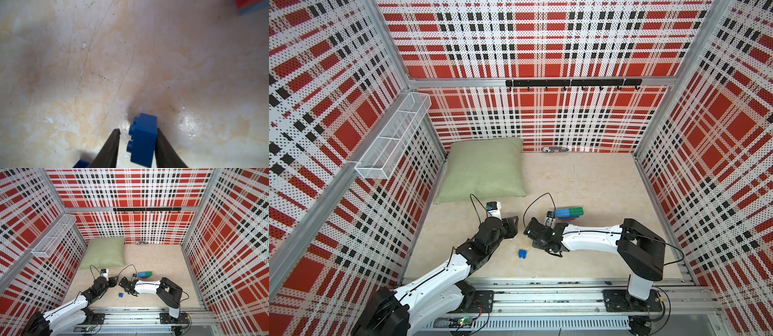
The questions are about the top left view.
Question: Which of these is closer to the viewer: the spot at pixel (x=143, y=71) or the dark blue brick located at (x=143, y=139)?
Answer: the dark blue brick located at (x=143, y=139)

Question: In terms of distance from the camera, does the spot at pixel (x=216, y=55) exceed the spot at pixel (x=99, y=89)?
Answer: nope

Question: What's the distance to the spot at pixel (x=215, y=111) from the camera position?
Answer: 3.8in

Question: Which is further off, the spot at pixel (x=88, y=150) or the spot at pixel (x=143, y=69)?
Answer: the spot at pixel (x=88, y=150)

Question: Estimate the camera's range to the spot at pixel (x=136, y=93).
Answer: 4.4in

